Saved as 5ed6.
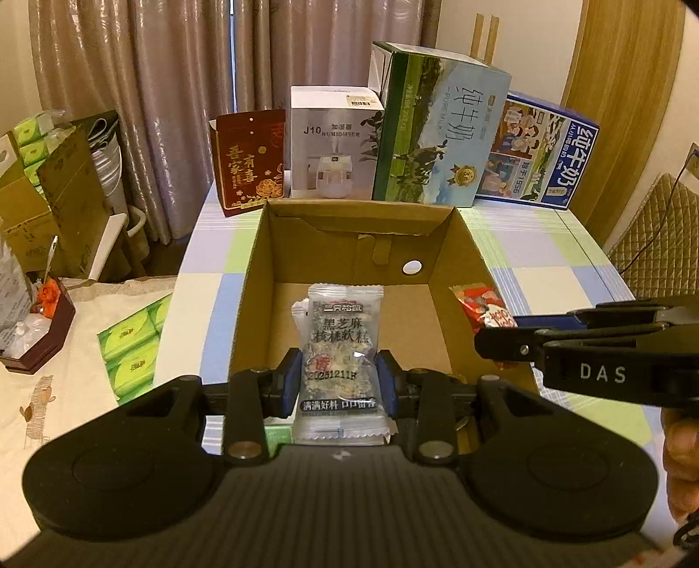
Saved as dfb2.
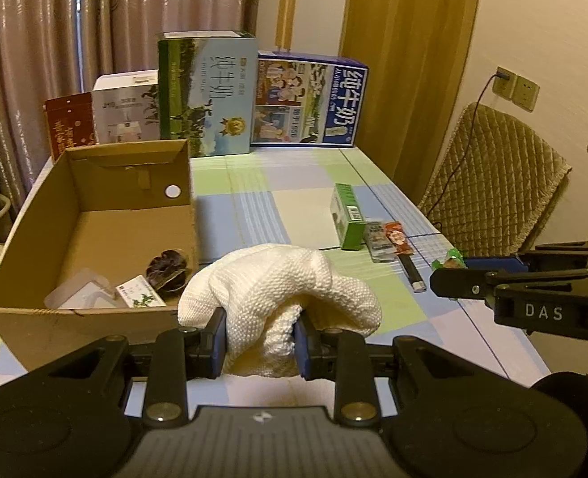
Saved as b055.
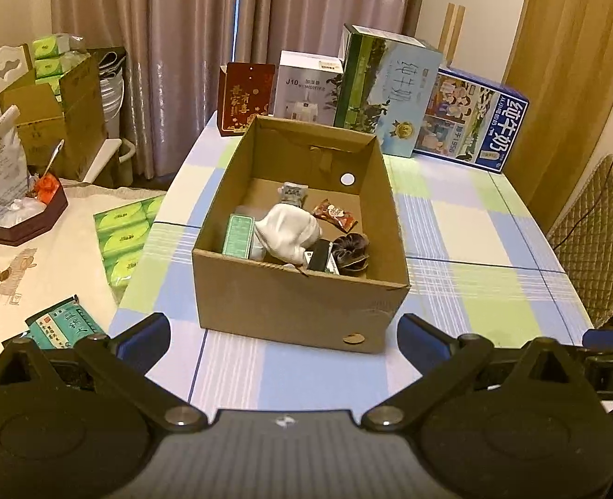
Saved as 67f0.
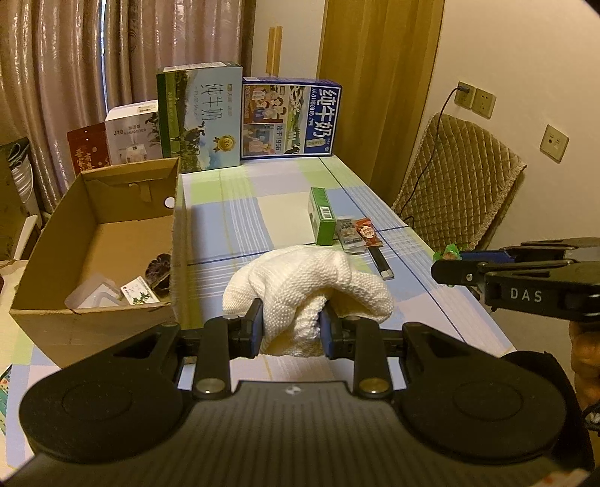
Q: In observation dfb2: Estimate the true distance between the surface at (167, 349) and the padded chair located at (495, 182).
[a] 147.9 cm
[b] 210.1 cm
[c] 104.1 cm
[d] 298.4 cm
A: [c] 104.1 cm
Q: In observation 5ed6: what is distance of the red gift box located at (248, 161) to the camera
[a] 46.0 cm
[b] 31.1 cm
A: [a] 46.0 cm
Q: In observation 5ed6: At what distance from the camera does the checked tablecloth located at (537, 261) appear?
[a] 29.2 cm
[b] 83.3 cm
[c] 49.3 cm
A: [c] 49.3 cm
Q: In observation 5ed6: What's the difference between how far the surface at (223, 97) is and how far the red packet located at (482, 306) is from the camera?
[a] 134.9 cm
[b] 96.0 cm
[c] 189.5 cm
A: [b] 96.0 cm
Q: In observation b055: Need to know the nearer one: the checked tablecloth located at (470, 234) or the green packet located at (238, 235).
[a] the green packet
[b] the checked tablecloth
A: [a] the green packet
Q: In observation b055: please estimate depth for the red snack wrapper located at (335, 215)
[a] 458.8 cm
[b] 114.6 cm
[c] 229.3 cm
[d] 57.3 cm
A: [d] 57.3 cm
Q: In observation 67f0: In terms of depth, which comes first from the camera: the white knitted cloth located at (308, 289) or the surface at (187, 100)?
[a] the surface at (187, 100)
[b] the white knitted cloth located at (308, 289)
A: [b] the white knitted cloth located at (308, 289)
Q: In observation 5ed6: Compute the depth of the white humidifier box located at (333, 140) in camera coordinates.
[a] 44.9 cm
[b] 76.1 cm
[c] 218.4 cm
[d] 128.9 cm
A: [a] 44.9 cm
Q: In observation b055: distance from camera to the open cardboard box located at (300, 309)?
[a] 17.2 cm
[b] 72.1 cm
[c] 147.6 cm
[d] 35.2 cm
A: [d] 35.2 cm
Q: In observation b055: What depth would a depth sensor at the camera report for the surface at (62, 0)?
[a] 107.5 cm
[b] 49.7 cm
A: [a] 107.5 cm
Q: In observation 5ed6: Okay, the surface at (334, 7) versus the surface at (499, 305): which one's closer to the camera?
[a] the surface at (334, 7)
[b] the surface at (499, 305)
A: [b] the surface at (499, 305)
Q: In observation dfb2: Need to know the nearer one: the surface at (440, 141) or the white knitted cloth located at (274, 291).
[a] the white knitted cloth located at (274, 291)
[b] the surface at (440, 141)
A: [a] the white knitted cloth located at (274, 291)
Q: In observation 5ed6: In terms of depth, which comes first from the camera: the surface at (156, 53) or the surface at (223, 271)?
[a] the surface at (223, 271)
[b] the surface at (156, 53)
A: [a] the surface at (223, 271)
